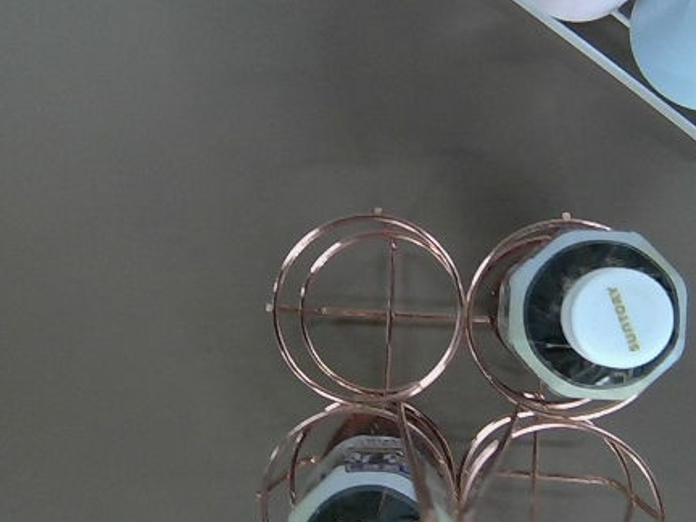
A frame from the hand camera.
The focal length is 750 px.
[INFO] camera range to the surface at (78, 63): 0.484 m
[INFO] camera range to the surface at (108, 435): 0.482 m
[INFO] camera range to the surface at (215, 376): 0.472 m
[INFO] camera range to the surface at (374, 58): 0.458 m
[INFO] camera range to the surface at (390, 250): 0.455 m
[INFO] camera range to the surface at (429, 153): 0.453 m
